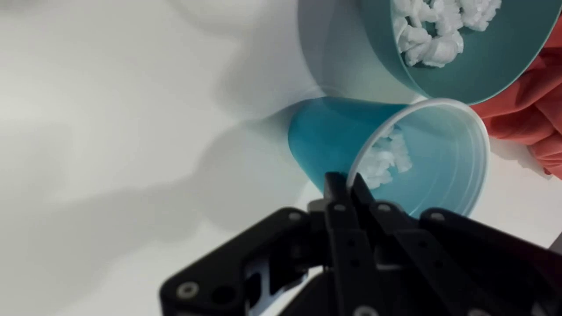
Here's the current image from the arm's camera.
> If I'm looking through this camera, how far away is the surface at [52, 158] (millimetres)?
212mm
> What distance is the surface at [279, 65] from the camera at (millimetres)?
248mm
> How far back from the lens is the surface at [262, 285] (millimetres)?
105mm
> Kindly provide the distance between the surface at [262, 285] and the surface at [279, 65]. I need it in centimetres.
18.2cm
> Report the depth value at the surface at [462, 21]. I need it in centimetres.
28.5cm
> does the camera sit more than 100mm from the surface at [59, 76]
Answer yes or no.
yes
